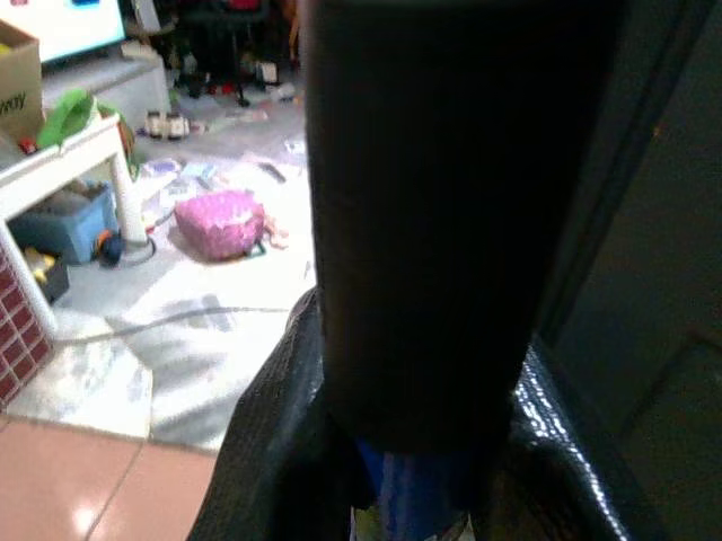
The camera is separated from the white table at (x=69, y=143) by 109 centimetres.
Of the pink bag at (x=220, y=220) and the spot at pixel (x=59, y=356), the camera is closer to the spot at pixel (x=59, y=356).
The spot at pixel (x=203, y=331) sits 116 centimetres from the camera.
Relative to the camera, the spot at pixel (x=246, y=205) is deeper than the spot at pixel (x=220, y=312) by 22 centimetres.
